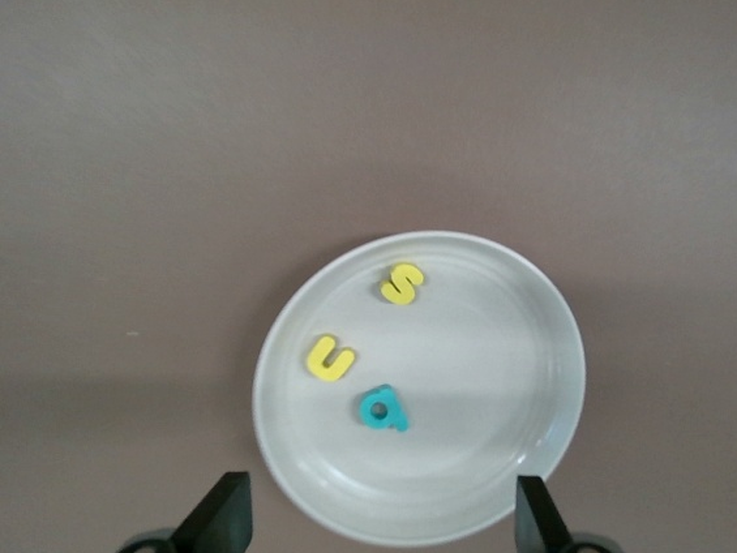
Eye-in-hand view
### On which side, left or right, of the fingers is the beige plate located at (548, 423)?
Right

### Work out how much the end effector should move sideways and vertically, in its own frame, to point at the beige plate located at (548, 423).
Right 3.8 inches and down 1.4 inches

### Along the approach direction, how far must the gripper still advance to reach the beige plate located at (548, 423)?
Around 6.3 inches

